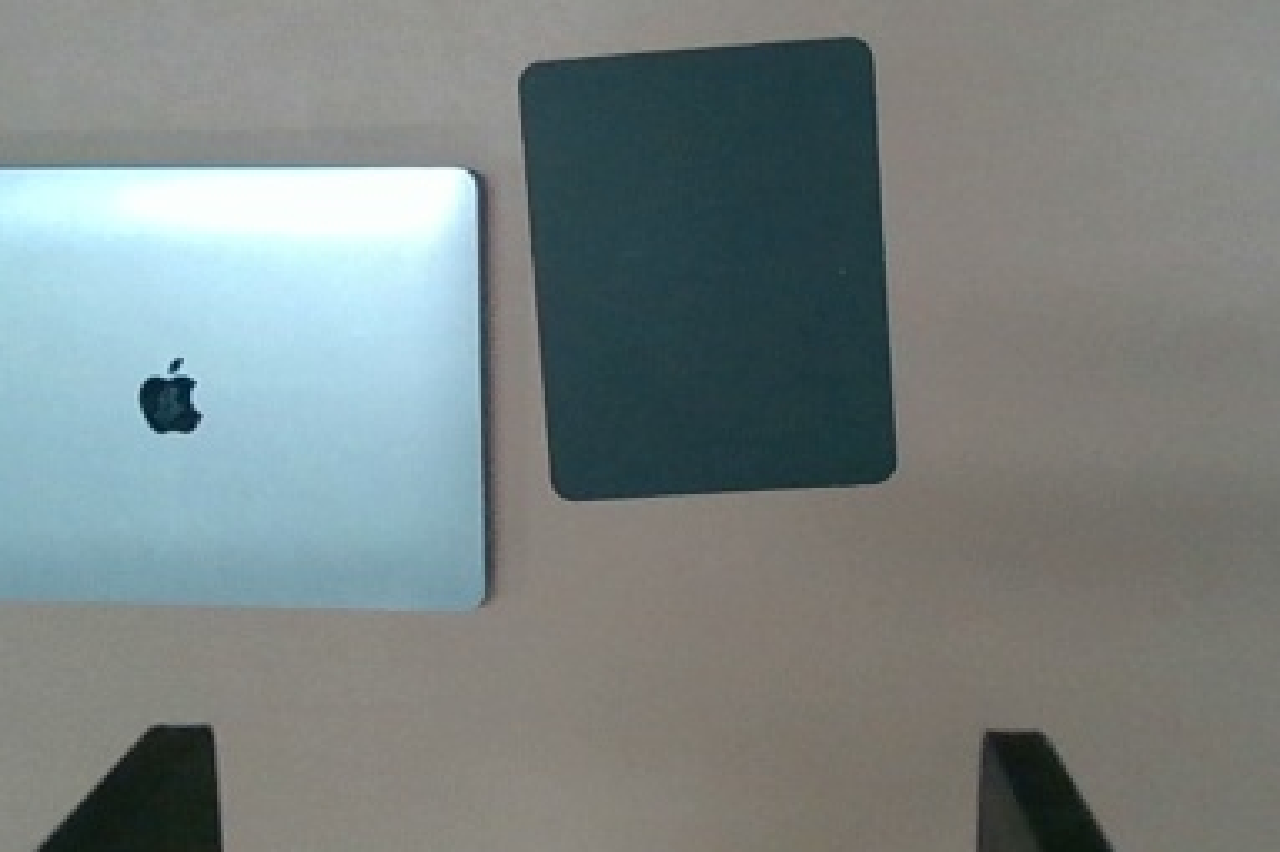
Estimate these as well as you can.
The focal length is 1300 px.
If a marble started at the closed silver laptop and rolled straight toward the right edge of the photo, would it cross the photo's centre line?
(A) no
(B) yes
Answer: (B)
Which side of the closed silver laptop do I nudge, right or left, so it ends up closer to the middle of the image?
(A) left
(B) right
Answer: (A)
